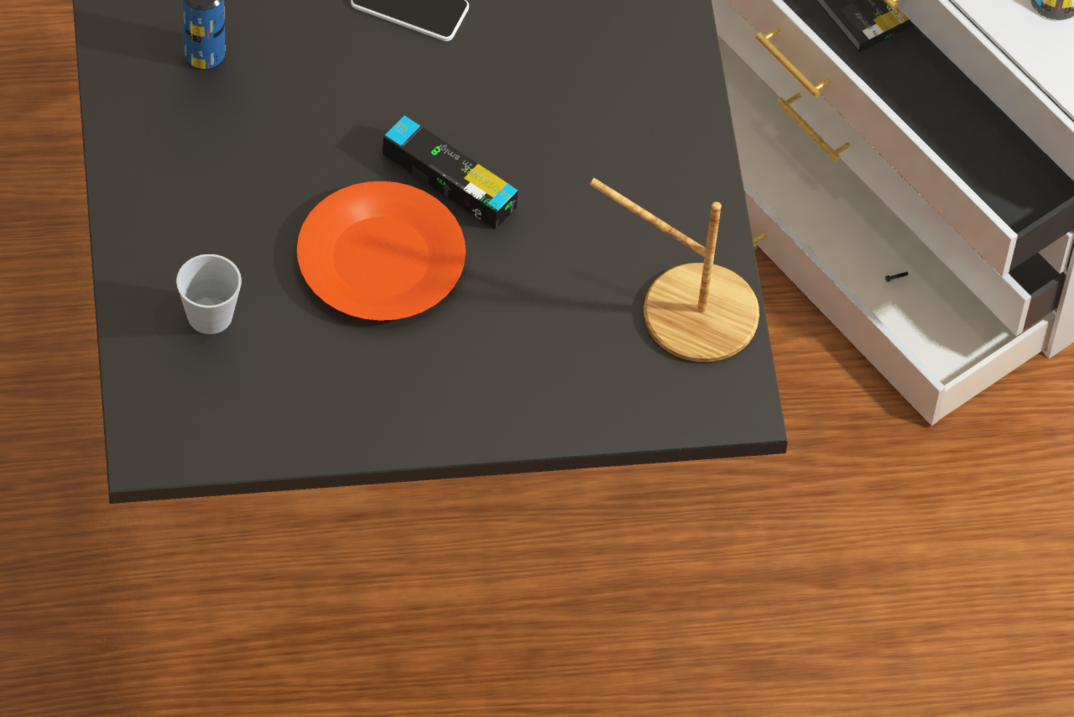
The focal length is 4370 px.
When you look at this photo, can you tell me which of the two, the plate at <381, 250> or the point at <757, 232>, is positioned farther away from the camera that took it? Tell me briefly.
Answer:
The point at <757, 232> lies farther out.
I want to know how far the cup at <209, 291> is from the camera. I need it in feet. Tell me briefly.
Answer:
Looks like 18.0 ft.
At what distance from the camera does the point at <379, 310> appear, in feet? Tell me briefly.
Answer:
Maybe 18.0 ft.
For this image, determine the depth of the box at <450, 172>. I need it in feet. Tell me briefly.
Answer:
It's 18.3 ft away.
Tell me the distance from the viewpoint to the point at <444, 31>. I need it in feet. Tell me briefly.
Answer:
Somewhere near 18.8 ft.
